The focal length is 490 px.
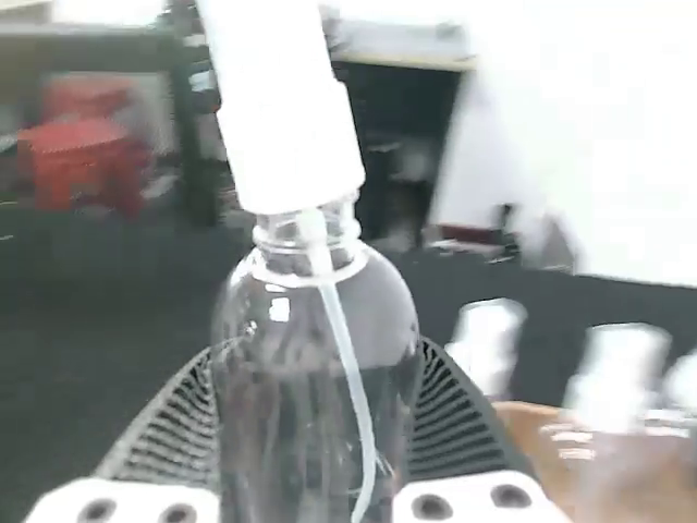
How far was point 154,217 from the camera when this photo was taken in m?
0.51

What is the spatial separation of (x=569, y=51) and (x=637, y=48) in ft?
1.40

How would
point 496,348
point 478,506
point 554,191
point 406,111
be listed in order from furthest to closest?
point 406,111 > point 554,191 > point 496,348 > point 478,506

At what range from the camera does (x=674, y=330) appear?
1.292 ft

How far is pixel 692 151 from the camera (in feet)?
2.80

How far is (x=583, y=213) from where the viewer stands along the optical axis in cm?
131.6

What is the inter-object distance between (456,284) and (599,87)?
1077mm

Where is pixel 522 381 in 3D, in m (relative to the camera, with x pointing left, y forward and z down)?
(-0.126, 0.348, 0.088)

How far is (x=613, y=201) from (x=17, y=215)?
1154mm

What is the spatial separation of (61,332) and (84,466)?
123mm

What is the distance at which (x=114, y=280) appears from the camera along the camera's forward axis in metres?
0.42

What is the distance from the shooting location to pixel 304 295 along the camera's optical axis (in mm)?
91

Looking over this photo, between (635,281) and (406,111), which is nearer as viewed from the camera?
(635,281)

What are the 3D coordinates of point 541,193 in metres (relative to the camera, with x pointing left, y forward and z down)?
(-0.674, 1.673, -0.211)

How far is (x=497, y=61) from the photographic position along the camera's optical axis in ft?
5.92

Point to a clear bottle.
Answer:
(312, 328)

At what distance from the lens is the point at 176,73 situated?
0.47 meters

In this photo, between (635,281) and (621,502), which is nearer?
(621,502)
